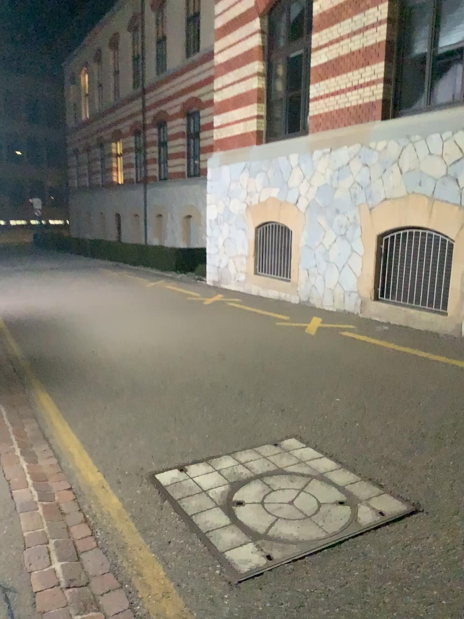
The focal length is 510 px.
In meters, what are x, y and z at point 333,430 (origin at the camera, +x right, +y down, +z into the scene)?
(0.74, 0.92, 3.69)

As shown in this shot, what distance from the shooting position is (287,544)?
7.82 feet

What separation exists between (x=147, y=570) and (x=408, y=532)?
1252 millimetres

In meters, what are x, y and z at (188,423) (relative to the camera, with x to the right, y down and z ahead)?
(-0.32, 0.91, 3.87)

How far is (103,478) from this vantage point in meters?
3.04

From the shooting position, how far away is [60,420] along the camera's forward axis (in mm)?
3939

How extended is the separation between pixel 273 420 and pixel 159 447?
91 centimetres

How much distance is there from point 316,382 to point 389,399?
715 mm

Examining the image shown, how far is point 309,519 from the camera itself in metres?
2.56

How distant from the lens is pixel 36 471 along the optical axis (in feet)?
10.1

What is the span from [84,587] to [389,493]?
5.38 feet

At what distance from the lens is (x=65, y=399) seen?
14.4 feet

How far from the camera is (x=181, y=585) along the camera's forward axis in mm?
2146

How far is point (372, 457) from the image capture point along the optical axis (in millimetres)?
3256

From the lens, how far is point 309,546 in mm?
2367

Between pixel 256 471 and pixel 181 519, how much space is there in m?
0.63

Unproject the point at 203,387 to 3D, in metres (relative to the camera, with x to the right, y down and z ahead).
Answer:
(-0.26, 0.77, 4.68)
